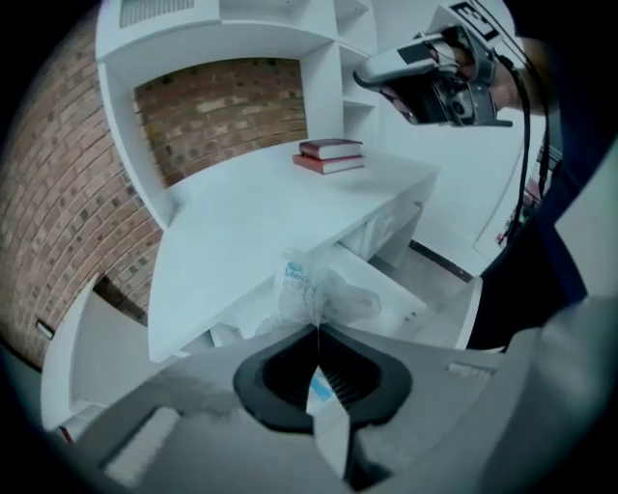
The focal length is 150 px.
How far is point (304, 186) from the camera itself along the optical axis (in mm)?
357

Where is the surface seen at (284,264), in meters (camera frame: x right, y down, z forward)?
(-0.024, 0.013, 0.123)

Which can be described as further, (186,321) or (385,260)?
(385,260)

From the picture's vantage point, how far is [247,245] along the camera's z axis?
8.55 inches

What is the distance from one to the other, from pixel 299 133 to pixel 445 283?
64.63 inches

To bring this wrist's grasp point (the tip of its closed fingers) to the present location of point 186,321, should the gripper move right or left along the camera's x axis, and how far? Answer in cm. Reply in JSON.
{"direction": "left", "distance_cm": 15.4}

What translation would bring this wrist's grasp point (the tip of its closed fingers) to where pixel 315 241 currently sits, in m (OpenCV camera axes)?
(-0.004, -0.065, 0.101)

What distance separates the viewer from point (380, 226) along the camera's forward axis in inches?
12.64

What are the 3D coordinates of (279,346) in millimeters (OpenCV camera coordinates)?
(-17, 52, 68)

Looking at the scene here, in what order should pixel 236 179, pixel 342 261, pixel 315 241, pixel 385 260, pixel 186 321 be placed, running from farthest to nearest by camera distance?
pixel 385 260, pixel 236 179, pixel 342 261, pixel 315 241, pixel 186 321

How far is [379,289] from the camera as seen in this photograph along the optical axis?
1.015ft

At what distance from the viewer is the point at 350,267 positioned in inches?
14.06

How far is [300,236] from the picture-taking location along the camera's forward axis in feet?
0.727

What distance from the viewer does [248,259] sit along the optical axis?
196 millimetres

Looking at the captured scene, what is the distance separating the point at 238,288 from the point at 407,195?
0.434 metres

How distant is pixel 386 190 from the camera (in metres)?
0.315

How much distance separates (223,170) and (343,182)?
0.486 metres

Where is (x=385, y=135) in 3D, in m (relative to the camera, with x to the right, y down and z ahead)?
(0.466, -0.730, 0.728)

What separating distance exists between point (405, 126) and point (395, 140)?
10.6 centimetres

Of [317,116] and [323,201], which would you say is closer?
[323,201]

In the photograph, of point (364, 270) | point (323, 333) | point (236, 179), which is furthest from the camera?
point (236, 179)

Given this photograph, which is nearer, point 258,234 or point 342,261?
point 258,234

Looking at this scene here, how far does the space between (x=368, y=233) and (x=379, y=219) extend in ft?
0.129

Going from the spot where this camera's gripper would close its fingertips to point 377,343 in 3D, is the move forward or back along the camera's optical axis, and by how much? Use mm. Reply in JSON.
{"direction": "back", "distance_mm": 40}

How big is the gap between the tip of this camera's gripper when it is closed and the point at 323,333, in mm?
17

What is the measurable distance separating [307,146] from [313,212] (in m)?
0.339

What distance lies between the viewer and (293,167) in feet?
1.650
